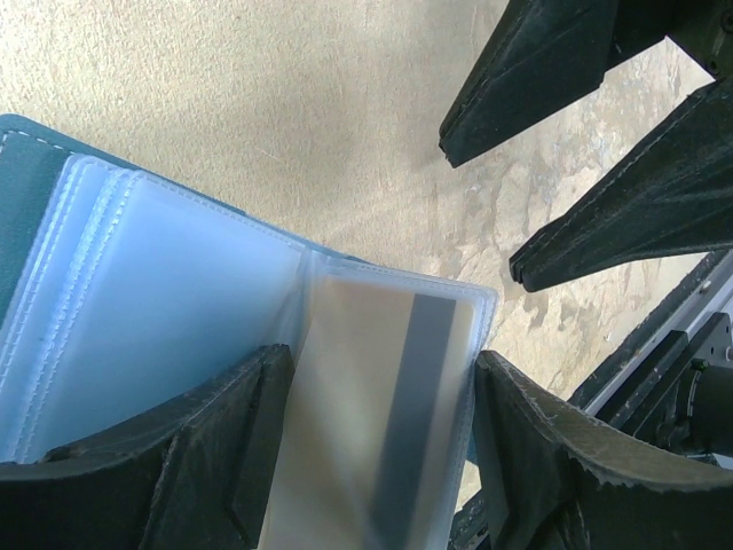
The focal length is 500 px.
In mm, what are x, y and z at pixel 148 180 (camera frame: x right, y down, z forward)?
(-53, -23, 124)

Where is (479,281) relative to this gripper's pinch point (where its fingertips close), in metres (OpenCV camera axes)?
(0.047, -0.022, 0.070)

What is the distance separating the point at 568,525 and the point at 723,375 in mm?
353

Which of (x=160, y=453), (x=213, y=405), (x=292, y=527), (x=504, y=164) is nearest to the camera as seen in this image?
(x=160, y=453)

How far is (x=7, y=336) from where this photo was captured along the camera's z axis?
110 mm

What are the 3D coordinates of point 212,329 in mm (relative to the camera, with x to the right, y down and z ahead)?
(-41, 15, 137)

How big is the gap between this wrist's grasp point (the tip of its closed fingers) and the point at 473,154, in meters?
0.070

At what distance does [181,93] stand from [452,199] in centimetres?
11.2

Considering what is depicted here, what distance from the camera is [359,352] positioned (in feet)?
0.462

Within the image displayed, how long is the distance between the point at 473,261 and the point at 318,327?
9.3 cm

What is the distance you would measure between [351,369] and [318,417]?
0.056 feet

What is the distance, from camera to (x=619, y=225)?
10.9cm

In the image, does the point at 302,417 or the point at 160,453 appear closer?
the point at 160,453

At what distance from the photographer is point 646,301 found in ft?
1.080

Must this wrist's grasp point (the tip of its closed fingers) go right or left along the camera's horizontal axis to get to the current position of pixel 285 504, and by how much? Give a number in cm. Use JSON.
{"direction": "left", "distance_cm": 2.6}

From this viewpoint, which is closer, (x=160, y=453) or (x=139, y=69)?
(x=160, y=453)

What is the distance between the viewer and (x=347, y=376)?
0.464 feet

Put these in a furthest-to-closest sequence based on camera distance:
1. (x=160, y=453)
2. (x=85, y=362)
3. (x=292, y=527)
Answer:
(x=292, y=527) → (x=85, y=362) → (x=160, y=453)

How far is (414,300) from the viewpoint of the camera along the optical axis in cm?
13.6

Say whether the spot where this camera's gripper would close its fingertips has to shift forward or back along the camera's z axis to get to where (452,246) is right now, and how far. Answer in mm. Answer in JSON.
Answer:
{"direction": "forward", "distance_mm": 59}

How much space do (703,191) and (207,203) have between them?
12.0cm

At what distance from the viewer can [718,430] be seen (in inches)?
12.48

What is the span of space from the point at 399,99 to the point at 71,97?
0.107 meters

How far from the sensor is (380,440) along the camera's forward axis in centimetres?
13.4

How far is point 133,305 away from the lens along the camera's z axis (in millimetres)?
123

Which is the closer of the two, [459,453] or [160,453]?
[160,453]

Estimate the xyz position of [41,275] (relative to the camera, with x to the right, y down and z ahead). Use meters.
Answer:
(-0.071, 0.000, 0.113)
